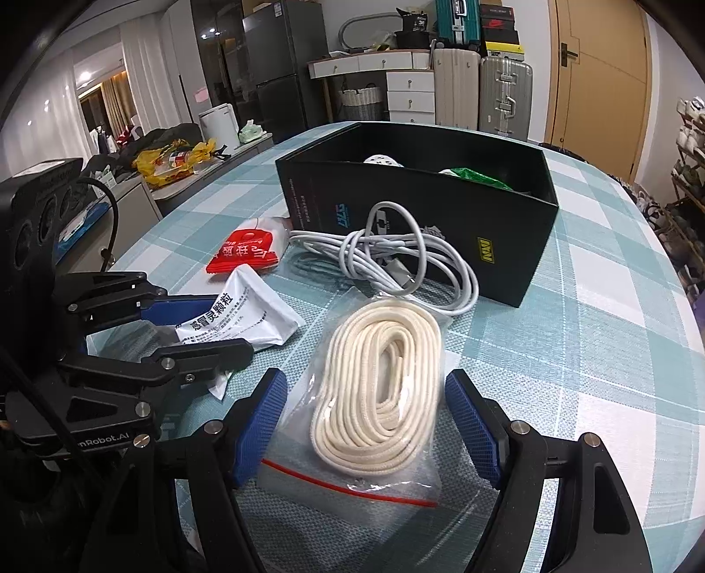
1. Give me the range from the camera to the surface at (574, 244).
19.0 centimeters
2. How much distance separates the camera from the surface at (509, 118)?
123.3 centimeters
3. What's the depth of the surface at (431, 202) in this frame?
13.3 centimeters
